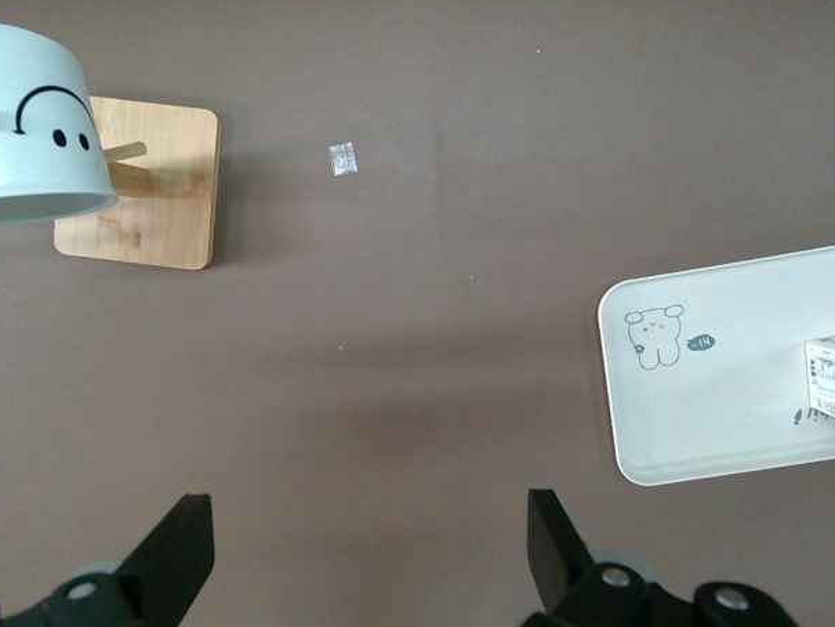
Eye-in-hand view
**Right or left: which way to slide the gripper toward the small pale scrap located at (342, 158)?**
left

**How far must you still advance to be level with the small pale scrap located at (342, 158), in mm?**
383 millimeters

